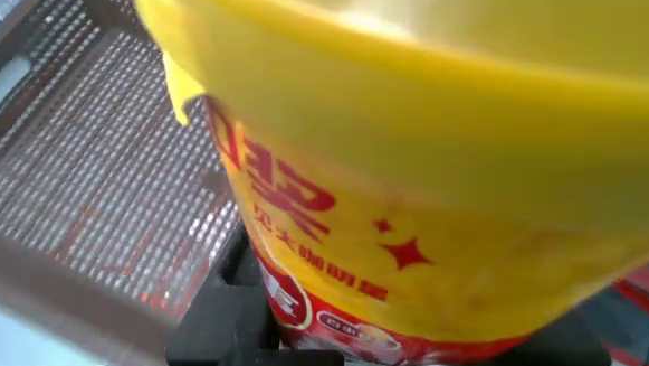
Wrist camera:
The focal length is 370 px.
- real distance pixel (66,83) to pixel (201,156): 0.20 m
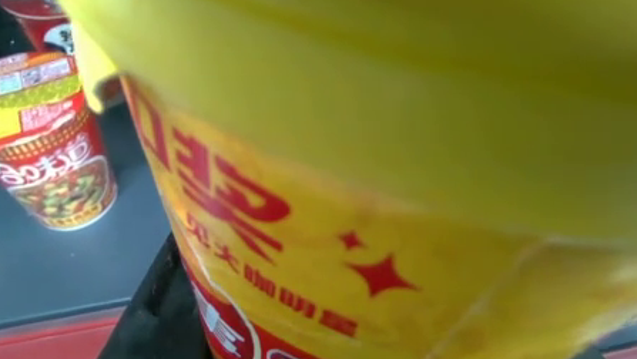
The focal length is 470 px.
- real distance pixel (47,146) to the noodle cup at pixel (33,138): 0.01 m
